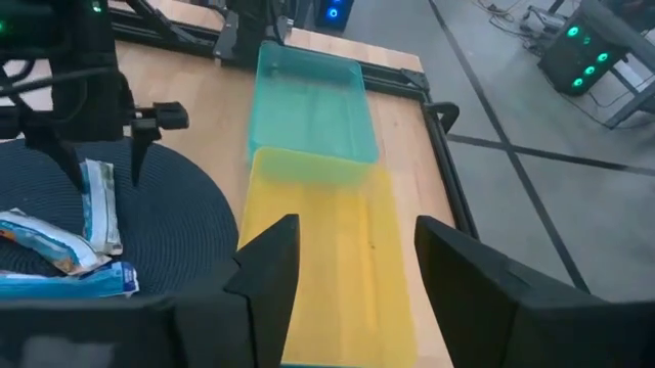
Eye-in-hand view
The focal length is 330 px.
sensor-to-spot at pixel (485, 21) distance	3.71m
nearer of the spot at pixel (508, 230) and the spot at pixel (556, 87)	The spot at pixel (508, 230)
far object the spot at pixel (610, 227) vs the spot at pixel (28, 40)	The spot at pixel (610, 227)
the spot at pixel (401, 290) range from camera	0.36m
depth at the spot at pixel (316, 54)	0.63m
